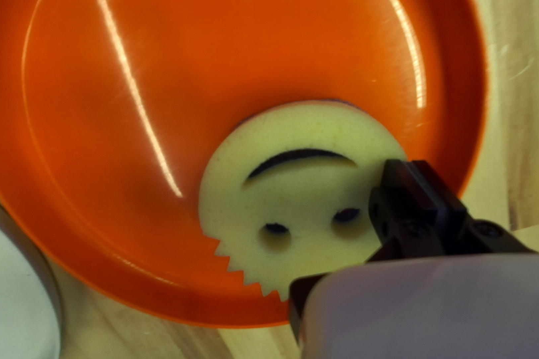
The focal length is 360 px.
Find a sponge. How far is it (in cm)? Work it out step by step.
Position in the image: (295, 193)
Edge pixels: (210, 236), (400, 146)
Size in pixels = sqrt((400 - 210)^2 + (236 - 146)^2) = 210 px
Physical size ≈ 9.7 cm
Distance = focal length * physical size / size in pixels = 360 * 9.7 / 210 = 16.6 cm
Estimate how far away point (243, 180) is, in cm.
16.2
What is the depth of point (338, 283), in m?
0.076
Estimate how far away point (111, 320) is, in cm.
25.9
